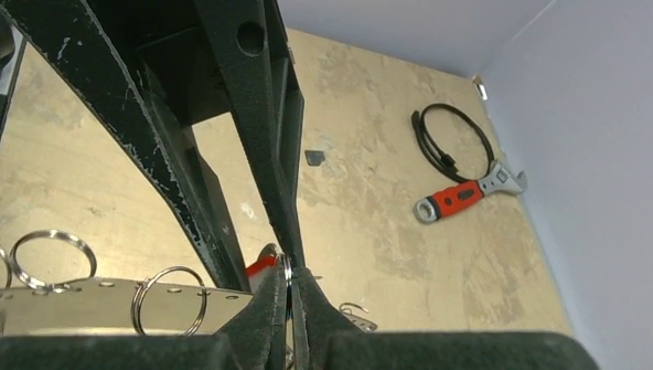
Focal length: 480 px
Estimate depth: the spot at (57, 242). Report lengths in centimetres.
41.7

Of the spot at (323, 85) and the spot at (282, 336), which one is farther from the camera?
spot at (323, 85)

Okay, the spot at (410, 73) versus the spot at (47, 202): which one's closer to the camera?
spot at (47, 202)

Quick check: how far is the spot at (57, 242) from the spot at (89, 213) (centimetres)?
4.0

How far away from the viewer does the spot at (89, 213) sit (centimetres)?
44.3

